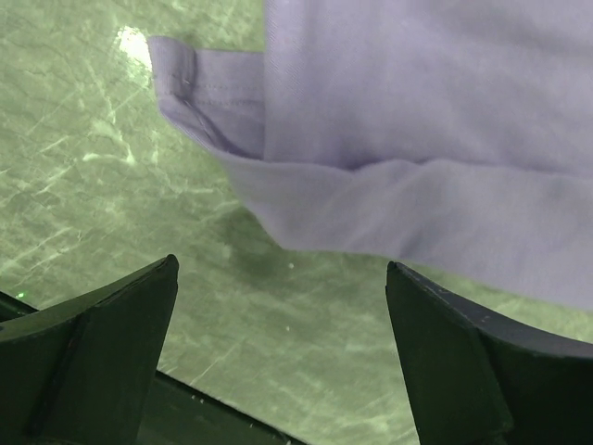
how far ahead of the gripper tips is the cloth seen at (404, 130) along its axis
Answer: Approx. 0.051 m.
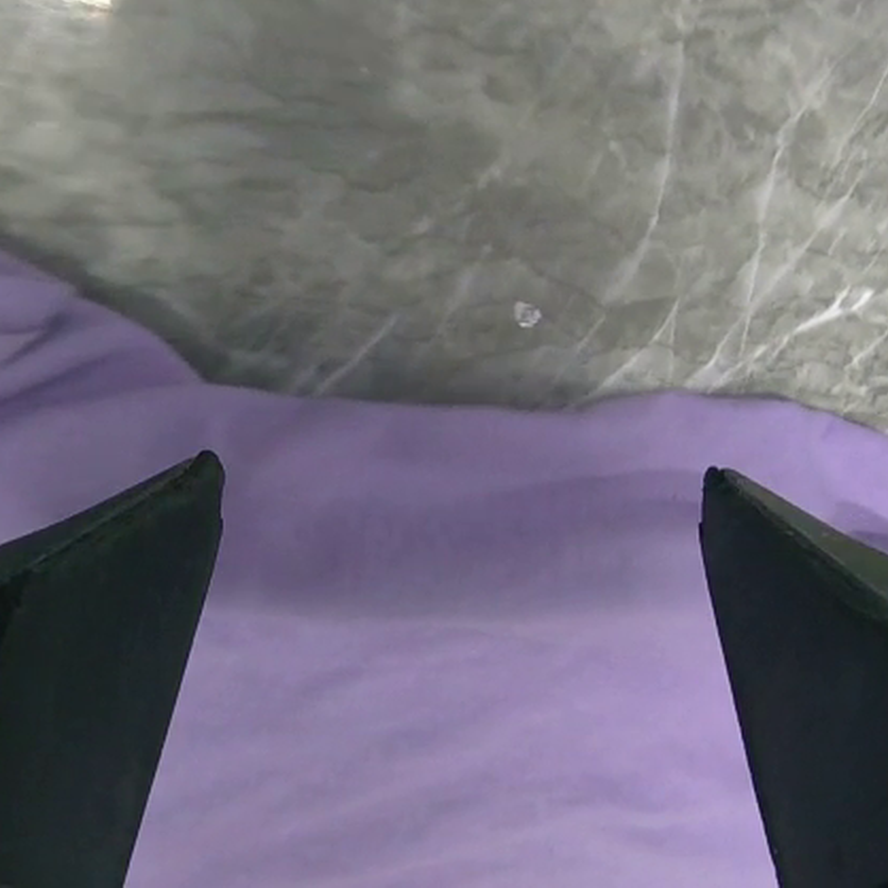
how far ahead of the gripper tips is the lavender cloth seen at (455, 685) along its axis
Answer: Approx. 0.006 m.
